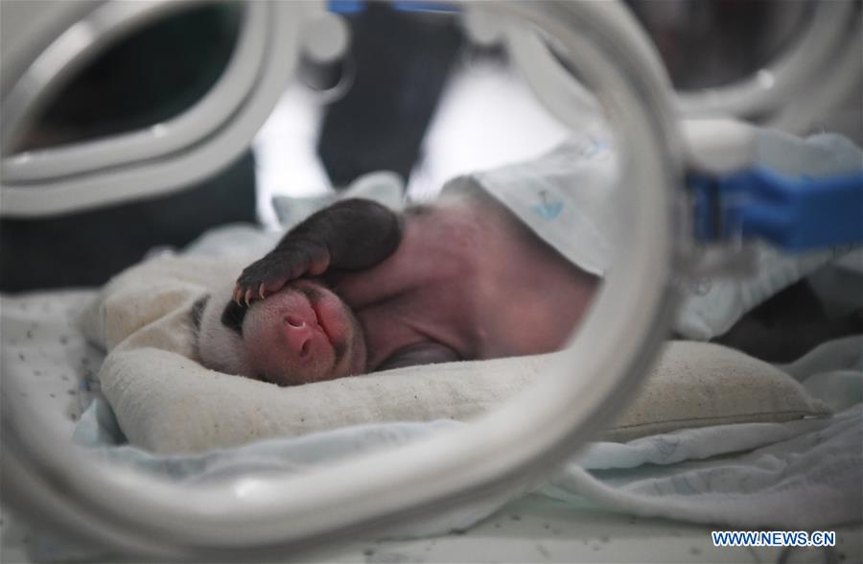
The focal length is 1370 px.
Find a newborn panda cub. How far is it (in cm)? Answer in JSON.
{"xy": [391, 294], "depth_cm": 59.7}
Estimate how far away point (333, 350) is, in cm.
54.2
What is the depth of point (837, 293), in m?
0.61
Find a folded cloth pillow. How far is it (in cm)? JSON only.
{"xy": [445, 389], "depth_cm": 50.6}
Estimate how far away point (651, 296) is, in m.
0.37
